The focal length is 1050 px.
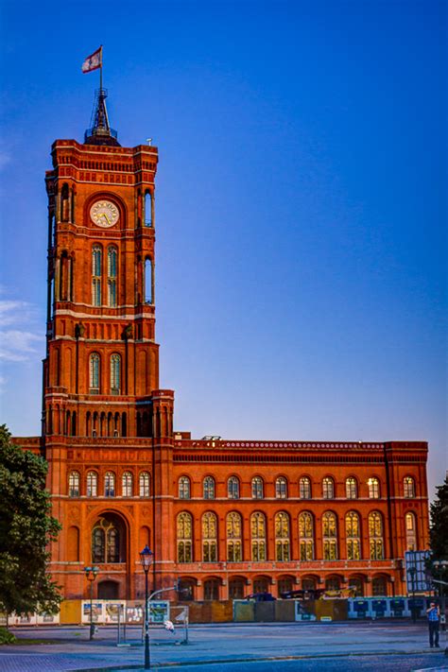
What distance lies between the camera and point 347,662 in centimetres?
3803

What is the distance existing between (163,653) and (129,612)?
28.3 metres

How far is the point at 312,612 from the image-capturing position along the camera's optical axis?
76.7 m

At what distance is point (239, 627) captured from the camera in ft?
227

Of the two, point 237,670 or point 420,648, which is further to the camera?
point 420,648

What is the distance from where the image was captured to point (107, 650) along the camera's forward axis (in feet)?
158

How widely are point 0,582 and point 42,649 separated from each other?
177 inches

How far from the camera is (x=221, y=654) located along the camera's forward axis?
42.5 meters

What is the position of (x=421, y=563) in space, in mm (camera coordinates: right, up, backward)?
(14567, -16837, -77250)

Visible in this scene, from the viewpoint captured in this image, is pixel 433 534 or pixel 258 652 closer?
pixel 258 652

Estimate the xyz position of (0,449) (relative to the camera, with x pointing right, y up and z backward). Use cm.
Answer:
(-1166, -592, -5453)

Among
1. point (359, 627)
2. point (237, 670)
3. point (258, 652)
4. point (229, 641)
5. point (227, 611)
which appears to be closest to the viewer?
point (237, 670)

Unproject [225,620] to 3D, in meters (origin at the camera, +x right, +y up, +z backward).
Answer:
(0.11, -21.54, -79.12)

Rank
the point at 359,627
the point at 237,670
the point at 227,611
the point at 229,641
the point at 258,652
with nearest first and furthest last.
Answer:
the point at 237,670, the point at 258,652, the point at 229,641, the point at 359,627, the point at 227,611

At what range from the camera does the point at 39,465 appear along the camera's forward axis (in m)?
55.2

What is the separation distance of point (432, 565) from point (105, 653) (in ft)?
91.0

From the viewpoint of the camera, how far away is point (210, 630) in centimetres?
6462

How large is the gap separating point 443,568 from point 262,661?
13767mm

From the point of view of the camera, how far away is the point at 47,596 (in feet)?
179

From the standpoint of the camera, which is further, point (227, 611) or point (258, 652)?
point (227, 611)

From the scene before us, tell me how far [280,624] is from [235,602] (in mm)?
6772

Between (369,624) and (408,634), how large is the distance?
14.7 metres

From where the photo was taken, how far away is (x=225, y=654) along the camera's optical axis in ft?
139
